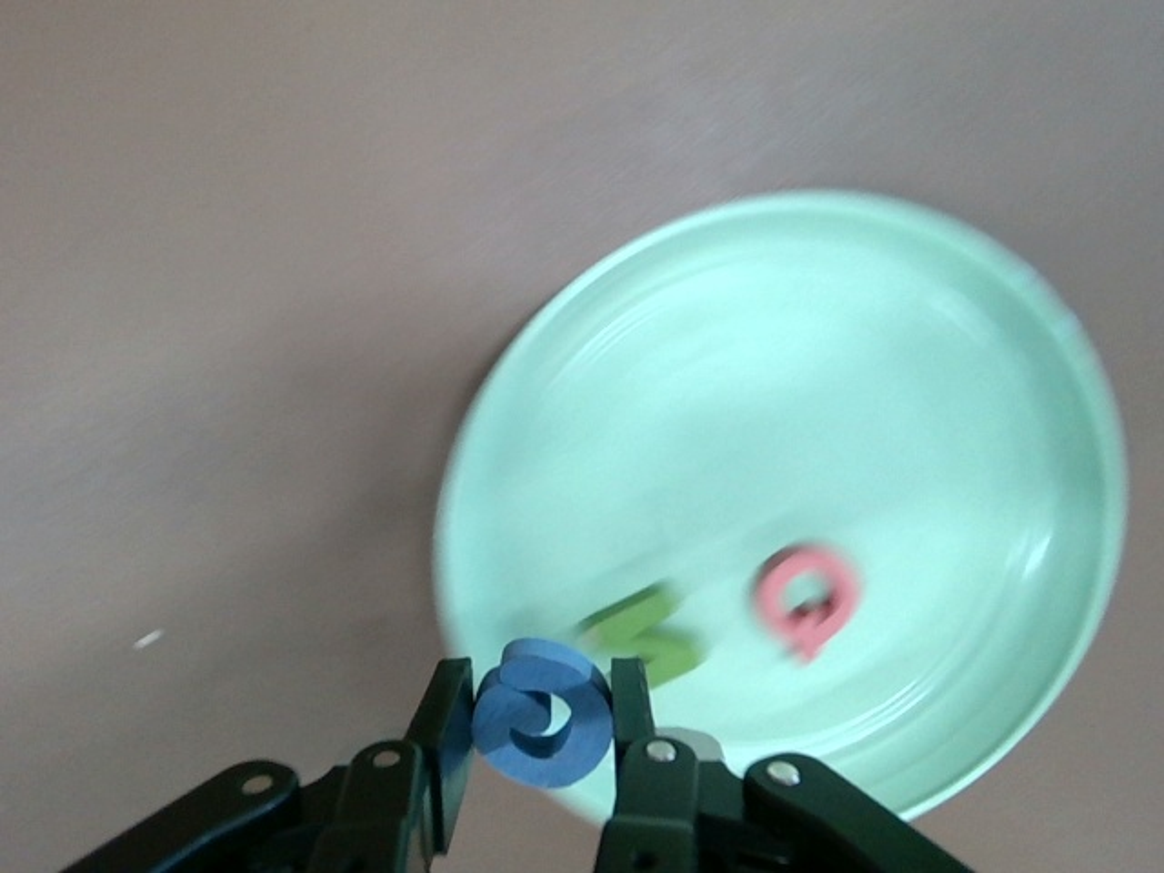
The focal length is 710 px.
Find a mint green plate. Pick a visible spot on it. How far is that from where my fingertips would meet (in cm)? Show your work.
Where the fingertips would meet: pixel (539, 695), depth ≈ 16.4 cm
Mint green plate: pixel (910, 382), depth ≈ 21.7 cm
Ahead = object depth - fingertip depth = 21.7 - 16.4 = 5.3 cm
Right of the fingertips ≈ 11.1 cm
Down from the fingertips ≈ -7.7 cm
Total distance = sqrt(ahead^2 + right^2 + down^2) = sqrt(5.3^2 + 11.1^2 + (-7.7)^2) = 14.5 cm
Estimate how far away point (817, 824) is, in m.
0.096
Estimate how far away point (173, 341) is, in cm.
20.6
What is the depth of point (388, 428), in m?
0.215
